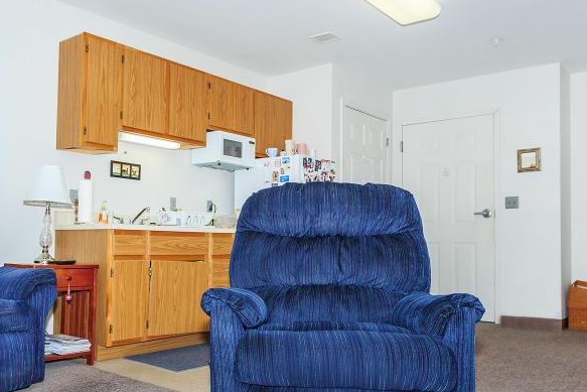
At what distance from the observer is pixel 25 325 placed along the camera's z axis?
9.26 feet

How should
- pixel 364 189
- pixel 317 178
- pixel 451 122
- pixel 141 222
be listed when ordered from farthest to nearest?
1. pixel 451 122
2. pixel 317 178
3. pixel 141 222
4. pixel 364 189

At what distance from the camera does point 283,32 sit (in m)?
4.91

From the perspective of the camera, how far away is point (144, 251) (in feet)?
12.9

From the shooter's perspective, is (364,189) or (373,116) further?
(373,116)

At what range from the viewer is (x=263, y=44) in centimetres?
520

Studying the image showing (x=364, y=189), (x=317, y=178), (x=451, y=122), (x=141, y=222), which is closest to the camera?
(x=364, y=189)

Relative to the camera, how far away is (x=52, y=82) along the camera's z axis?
4.12m

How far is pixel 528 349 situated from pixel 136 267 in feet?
9.79

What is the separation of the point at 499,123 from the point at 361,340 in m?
4.80

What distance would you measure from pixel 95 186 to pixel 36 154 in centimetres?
51

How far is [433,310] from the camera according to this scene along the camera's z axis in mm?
2049

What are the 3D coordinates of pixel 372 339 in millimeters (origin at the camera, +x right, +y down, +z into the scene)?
(250, 470, 1973)

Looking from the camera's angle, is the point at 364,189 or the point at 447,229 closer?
the point at 364,189

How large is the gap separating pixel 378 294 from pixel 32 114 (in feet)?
9.22

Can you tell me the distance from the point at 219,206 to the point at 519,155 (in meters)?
2.97

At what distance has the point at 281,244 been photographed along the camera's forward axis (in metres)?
2.56

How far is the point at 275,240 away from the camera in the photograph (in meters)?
2.58

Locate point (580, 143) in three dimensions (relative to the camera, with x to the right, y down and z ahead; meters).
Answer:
(2.79, -0.51, 6.26)

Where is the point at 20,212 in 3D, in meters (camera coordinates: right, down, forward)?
(-1.88, 0.11, 3.89)

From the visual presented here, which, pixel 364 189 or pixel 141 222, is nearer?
pixel 364 189

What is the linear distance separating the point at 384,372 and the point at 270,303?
0.65 meters

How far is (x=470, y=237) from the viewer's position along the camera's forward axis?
6.35 meters
